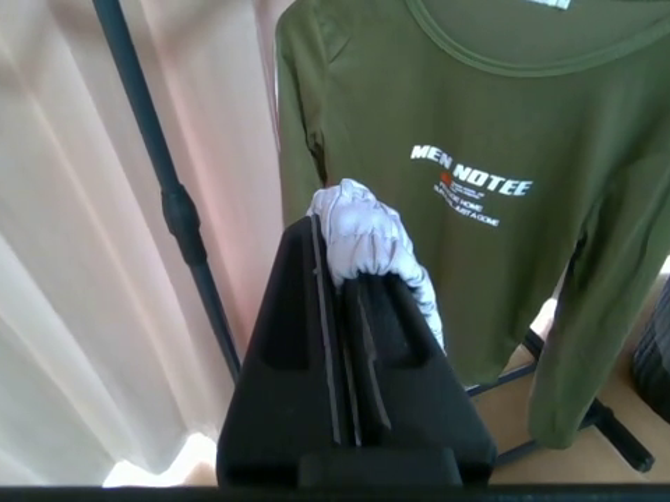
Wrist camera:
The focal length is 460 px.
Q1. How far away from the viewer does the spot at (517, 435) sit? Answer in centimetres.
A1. 109.2 centimetres or so.

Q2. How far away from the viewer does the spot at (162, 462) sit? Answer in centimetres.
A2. 104.9 centimetres or so.

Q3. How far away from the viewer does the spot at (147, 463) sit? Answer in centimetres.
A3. 100.5 centimetres or so.

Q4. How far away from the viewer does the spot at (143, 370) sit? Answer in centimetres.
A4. 85.5 centimetres or so.

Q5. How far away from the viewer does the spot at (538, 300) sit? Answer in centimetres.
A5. 59.6 centimetres or so.

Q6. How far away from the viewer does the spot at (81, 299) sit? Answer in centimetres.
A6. 67.2 centimetres or so.

